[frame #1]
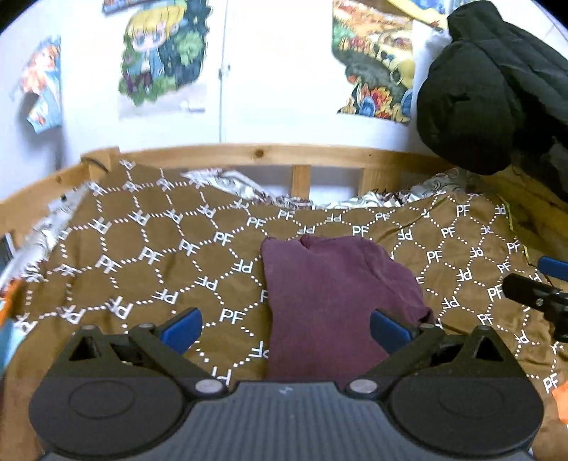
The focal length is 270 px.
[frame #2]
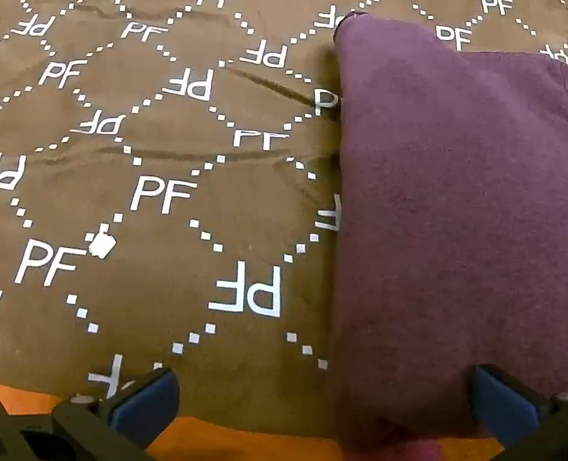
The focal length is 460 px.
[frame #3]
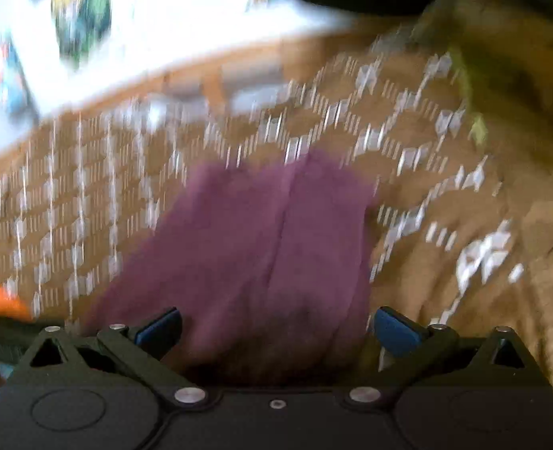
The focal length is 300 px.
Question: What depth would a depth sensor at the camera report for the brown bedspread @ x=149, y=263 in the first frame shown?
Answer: About 14.1 inches.

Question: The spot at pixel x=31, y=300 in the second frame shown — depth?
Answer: About 7.1 inches.

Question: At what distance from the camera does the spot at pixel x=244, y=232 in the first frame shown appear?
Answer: About 19.2 inches.

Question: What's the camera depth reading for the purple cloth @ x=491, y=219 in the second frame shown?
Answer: About 6.8 inches.

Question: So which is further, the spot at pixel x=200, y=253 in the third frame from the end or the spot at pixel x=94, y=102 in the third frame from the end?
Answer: The spot at pixel x=94, y=102 in the third frame from the end.

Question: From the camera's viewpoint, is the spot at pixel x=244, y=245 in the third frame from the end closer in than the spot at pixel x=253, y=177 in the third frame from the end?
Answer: Yes.

